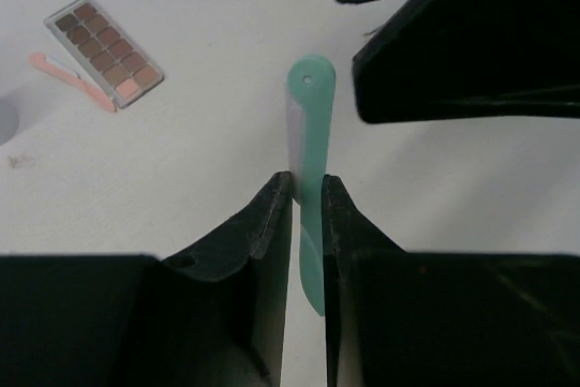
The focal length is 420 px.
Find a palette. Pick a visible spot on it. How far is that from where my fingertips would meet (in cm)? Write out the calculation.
Where the fingertips would meet: at (308, 184), depth ≈ 14.9 cm
Palette: at (117, 64), depth ≈ 40.6 cm
Ahead = object depth − fingertip depth = 40.6 − 14.9 = 25.7 cm
Right of the fingertips ≈ -19.6 cm
Down from the fingertips ≈ -8.7 cm
Distance = √(ahead² + right² + down²) = √(25.7² + (-19.6)² + (-8.7)²) = 33.5 cm
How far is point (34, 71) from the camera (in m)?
0.402
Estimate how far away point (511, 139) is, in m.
0.407
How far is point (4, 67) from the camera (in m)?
0.401
